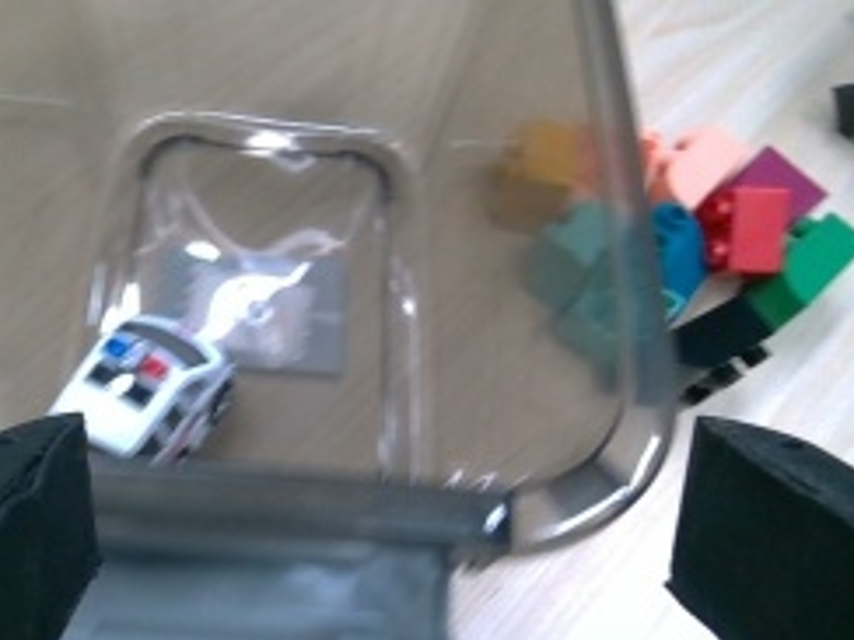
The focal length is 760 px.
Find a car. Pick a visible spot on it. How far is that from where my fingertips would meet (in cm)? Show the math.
Where the fingertips would meet: pixel (383, 470), depth ≈ 11.4 cm
Car: pixel (152, 389), depth ≈ 22.7 cm
Forward = object depth - fingertip depth = 22.7 - 11.4 = 11.3 cm
Right of the fingertips ≈ -5.9 cm
Down from the fingertips ≈ -1.7 cm
Straight-line distance = √(forward² + right² + down²) = √(11.3² + (-5.9)² + (-1.7)²) = 12.9 cm
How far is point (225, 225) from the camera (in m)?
0.30
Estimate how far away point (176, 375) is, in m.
0.23
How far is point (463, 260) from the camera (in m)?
0.27
